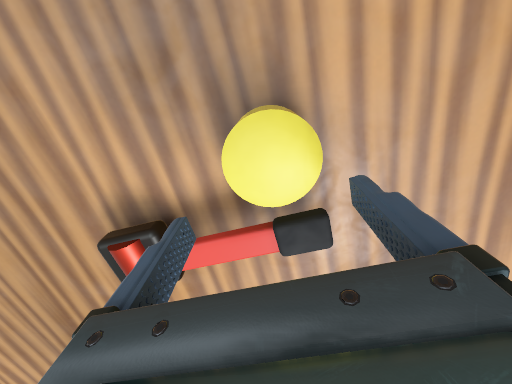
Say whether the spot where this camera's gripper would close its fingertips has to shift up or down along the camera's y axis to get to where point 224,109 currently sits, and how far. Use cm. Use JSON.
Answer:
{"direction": "up", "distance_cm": 8.8}

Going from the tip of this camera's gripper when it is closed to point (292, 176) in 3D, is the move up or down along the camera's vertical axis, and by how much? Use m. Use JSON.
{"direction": "up", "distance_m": 0.024}

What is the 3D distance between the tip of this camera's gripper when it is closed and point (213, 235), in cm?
8.2

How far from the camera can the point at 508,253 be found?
260 mm

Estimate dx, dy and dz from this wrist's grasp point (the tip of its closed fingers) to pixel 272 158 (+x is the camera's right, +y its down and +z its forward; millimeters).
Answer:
(4, -37, 8)

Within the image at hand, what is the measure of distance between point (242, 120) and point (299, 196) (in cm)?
7.3

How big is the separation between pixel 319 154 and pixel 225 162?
7.0 cm

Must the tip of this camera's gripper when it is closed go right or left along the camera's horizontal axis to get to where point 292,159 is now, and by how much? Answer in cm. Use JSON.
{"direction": "right", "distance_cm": 1.9}

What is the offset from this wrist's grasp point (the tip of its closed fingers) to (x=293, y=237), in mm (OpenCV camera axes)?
(25, 27, 42)

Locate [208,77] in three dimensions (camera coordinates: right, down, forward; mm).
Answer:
(-41, -100, 193)

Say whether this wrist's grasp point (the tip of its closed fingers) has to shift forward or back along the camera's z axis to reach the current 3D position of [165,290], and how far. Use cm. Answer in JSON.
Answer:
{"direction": "back", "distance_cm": 3.8}

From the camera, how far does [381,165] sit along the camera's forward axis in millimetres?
221

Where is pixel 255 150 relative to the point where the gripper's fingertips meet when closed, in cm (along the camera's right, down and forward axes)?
(-0.8, -4.2, 0.6)

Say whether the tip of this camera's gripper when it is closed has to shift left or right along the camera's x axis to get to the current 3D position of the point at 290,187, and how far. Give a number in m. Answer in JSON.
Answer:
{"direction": "right", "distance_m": 0.019}

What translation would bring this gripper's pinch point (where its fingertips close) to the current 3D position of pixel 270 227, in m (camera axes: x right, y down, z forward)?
(0.005, 0.019, 0.047)

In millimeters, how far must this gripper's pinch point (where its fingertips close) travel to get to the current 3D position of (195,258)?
104

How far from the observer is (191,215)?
25.3 cm

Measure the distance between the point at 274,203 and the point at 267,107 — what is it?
7.5 cm

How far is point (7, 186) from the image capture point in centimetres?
24.5

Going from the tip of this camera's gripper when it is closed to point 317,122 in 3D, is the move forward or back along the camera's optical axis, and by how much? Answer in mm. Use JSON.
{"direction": "forward", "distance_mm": 54}
